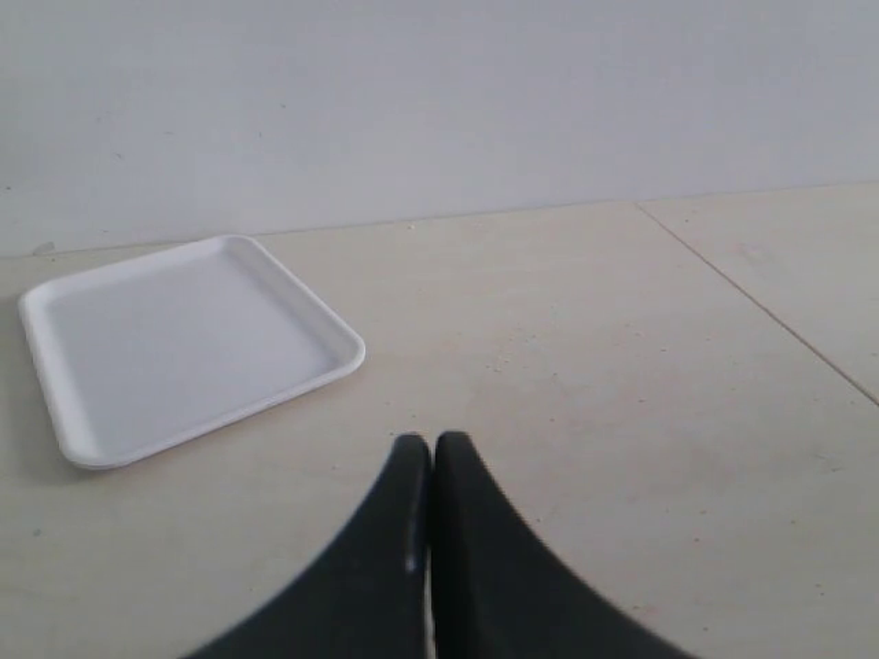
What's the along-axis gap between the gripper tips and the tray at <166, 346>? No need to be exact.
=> Estimated 0.36 m.
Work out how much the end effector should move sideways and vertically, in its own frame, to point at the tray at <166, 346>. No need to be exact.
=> Go 0.19 m to the left and 0.14 m down.
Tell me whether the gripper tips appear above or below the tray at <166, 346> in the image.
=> In the image, the gripper tips are below the tray at <166, 346>.
